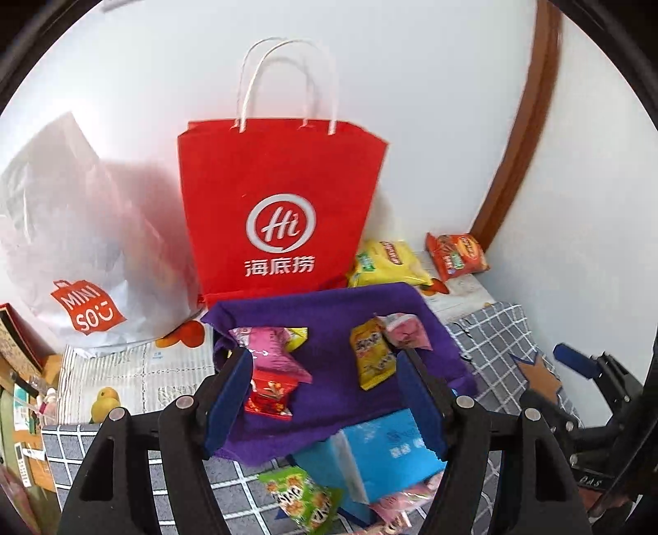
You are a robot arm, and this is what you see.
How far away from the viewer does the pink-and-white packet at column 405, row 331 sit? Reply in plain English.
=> The range from the camera to the pink-and-white packet at column 405, row 331 is 33.8cm.
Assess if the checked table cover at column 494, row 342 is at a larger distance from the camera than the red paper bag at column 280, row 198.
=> Yes
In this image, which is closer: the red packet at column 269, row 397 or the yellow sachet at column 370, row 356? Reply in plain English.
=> Weighing the red packet at column 269, row 397 against the yellow sachet at column 370, row 356 for camera distance, the nearer is the red packet.
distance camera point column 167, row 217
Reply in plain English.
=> Point column 167, row 217 appears at a camera distance of 31.1cm.
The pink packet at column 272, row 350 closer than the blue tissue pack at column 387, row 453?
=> No
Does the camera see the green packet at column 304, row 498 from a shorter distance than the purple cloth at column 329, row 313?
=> Yes
